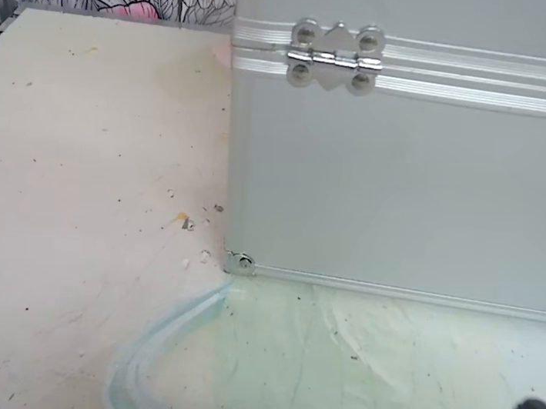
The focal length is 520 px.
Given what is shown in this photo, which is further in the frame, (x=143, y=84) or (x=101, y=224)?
(x=143, y=84)

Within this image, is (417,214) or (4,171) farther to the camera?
(4,171)

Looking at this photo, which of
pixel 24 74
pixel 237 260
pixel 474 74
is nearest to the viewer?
pixel 474 74

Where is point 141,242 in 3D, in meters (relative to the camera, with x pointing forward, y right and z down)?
(0.268, -0.068, 0.017)

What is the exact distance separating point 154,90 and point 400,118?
0.717 ft

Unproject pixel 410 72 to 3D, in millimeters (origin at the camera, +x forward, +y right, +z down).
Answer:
(174, 46, -43)

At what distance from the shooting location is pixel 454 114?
0.602ft

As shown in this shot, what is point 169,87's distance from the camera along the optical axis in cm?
36.0

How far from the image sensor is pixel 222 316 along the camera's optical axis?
0.803 feet

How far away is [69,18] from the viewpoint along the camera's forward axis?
1.342 ft

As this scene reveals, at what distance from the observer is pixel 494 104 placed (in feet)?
0.59

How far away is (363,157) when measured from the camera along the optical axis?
0.660 ft

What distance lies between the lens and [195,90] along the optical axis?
36.1cm

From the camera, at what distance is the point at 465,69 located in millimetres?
172

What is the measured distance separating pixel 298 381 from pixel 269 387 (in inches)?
0.48

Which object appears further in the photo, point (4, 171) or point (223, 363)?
point (4, 171)

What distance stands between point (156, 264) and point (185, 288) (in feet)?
0.07

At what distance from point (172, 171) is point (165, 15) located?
0.709 ft

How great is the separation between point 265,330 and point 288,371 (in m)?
0.02

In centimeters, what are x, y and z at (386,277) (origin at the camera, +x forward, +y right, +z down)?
(24.8, 5.2, 3.0)

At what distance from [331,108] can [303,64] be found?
20 millimetres

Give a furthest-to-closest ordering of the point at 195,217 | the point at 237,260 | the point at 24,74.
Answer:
the point at 24,74 > the point at 195,217 > the point at 237,260

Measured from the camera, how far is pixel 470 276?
24.1 centimetres
